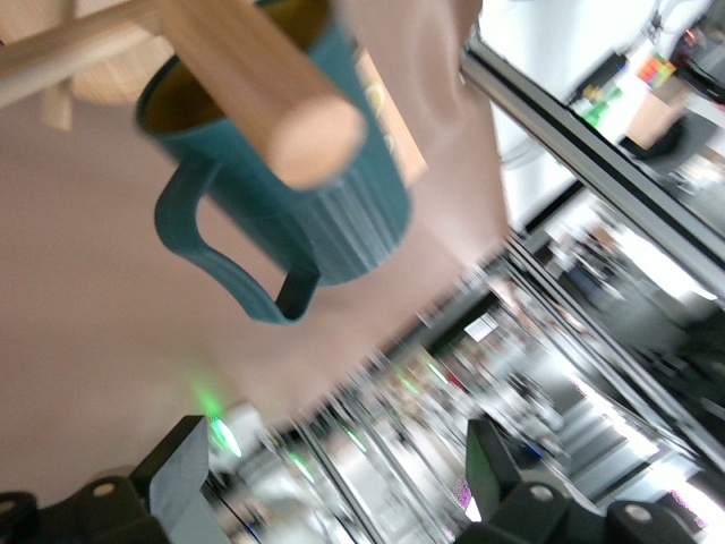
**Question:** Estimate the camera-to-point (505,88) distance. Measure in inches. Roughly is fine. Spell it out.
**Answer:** Twenty-three inches.

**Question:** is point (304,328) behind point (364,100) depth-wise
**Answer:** Yes.

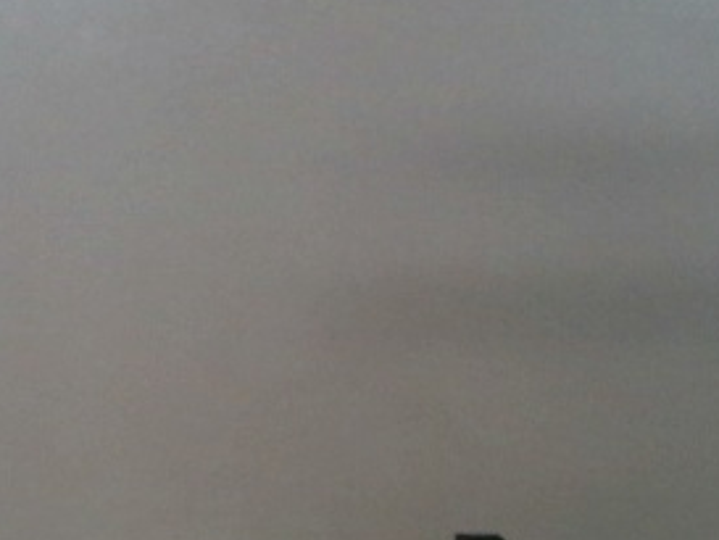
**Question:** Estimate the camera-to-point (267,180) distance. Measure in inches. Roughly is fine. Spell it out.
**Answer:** Twenty-four inches.

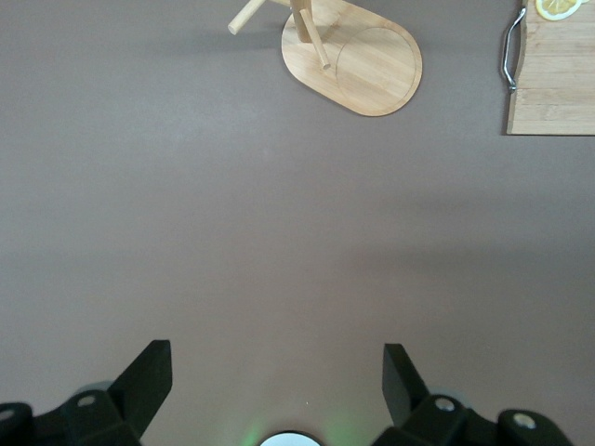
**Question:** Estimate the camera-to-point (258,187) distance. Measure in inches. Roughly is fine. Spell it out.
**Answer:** Twenty-three inches.

